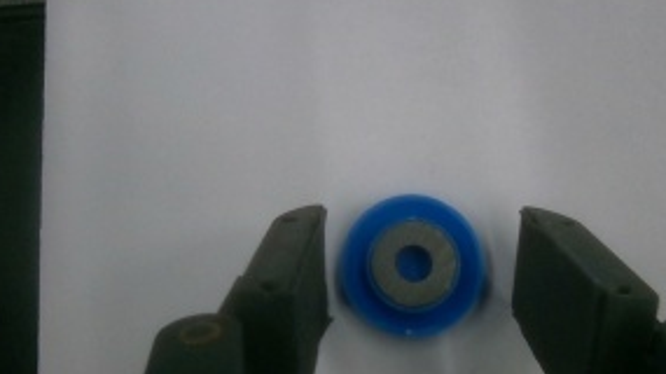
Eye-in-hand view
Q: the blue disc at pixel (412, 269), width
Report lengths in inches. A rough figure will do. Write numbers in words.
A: One inch.
